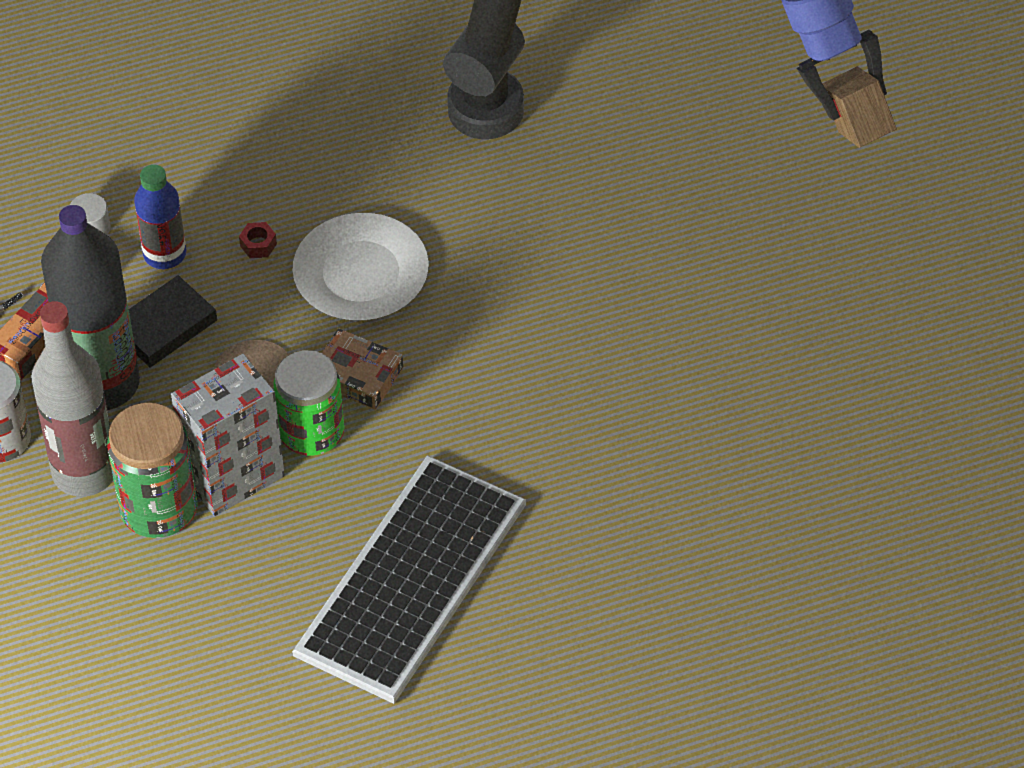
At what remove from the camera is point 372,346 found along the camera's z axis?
437.2 cm

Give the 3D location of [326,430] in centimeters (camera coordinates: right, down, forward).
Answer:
(-21.2, 5.3, 427.9)

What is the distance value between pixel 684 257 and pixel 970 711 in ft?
2.298

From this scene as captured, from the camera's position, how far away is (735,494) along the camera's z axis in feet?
14.023

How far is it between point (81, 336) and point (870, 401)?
0.915m

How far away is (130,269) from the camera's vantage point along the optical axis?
14.701 ft

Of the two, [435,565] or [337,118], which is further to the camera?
[337,118]

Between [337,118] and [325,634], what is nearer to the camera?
[325,634]

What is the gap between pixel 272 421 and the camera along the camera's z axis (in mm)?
4203

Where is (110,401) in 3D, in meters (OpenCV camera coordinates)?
(-0.467, 0.020, 4.348)

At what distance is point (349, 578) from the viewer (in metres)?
4.200

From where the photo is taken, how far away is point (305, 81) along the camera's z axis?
4650mm

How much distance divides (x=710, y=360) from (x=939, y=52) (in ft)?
1.836

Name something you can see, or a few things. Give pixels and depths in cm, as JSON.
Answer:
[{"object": "plate", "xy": [360, 266], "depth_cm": 447.2}]

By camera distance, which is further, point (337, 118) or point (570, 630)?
point (337, 118)

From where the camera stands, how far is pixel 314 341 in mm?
4413

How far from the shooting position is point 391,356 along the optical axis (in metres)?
4.363

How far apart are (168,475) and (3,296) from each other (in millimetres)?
430
